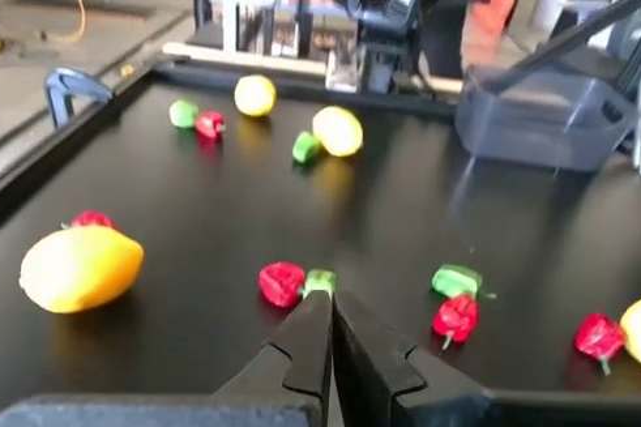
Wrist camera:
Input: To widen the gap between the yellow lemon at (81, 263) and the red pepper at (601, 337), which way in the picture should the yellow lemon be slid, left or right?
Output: left
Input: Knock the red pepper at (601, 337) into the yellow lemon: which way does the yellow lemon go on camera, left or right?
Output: left
